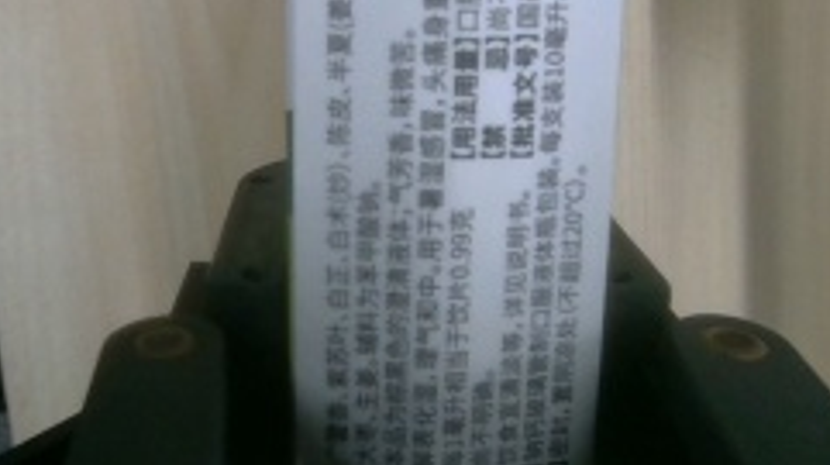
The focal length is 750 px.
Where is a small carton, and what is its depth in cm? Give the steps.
Location: (449, 101)
Endpoints: (291, 168), (611, 168)
Apparent span = 611 − 291 = 320 px
Actual span ≈ 2.9 cm
Depth = focal length × actual span ÷ apparent span = 750 × 2.9 ÷ 320 = 6.8 cm
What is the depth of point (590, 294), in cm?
7.1
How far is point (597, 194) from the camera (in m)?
0.069
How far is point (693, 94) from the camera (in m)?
0.179
